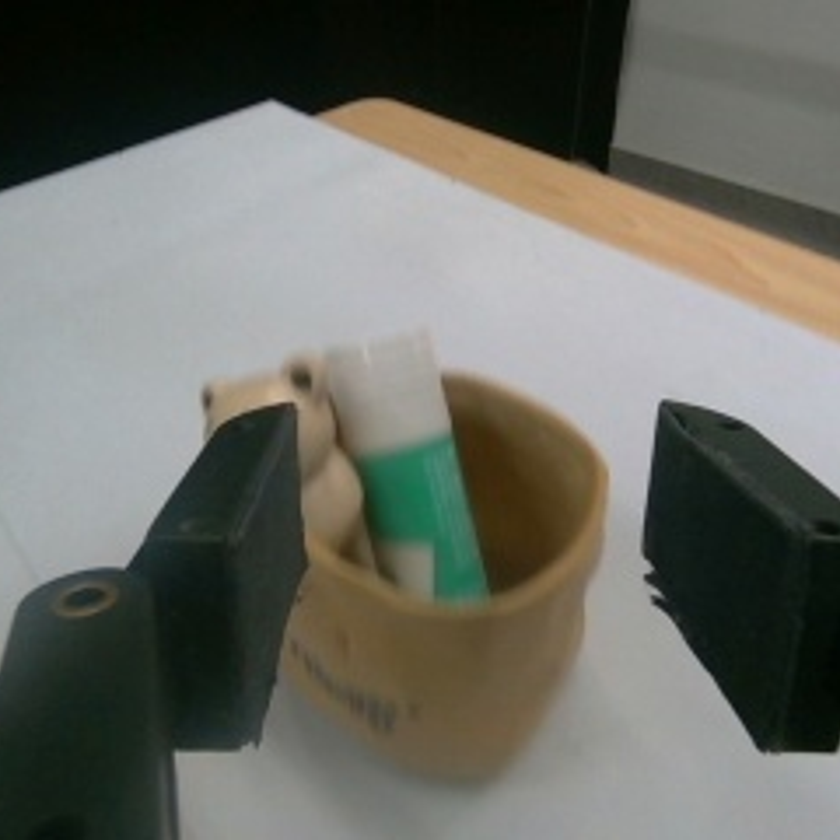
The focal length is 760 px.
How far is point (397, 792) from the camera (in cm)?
18.7
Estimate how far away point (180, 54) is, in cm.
86.8
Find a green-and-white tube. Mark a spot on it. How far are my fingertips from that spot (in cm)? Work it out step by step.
Where the fingertips would meet: pixel (467, 478), depth ≈ 11.2 cm
Green-and-white tube: pixel (379, 376), depth ≈ 16.5 cm
Ahead = object depth − fingertip depth = 16.5 − 11.2 = 5.3 cm
Right of the fingertips ≈ -1.5 cm
Down from the fingertips ≈ -1.8 cm
Straight-line distance = √(ahead² + right² + down²) = √(5.3² + (-1.5)² + (-1.8)²) = 5.8 cm
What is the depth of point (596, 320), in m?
0.342
